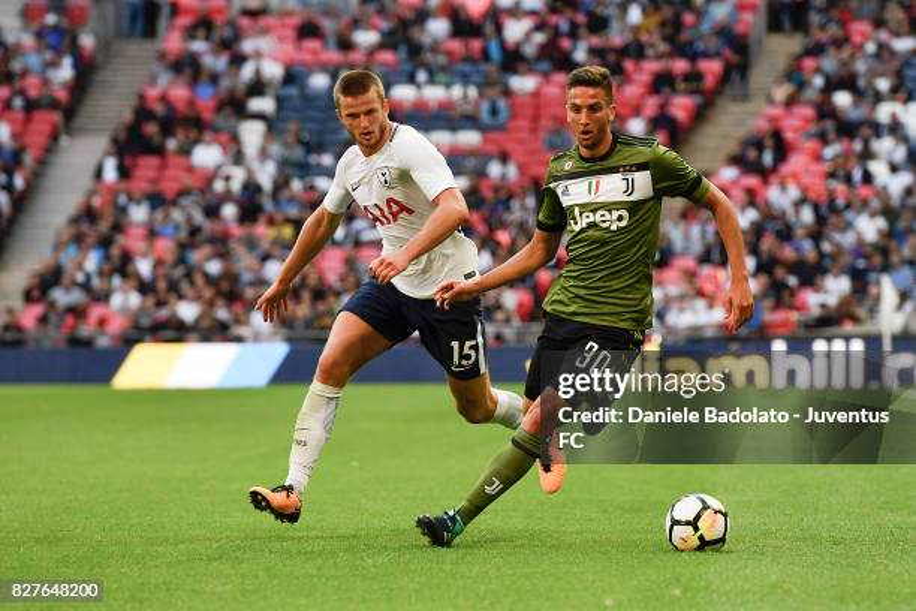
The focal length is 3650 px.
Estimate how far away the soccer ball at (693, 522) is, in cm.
1770.3
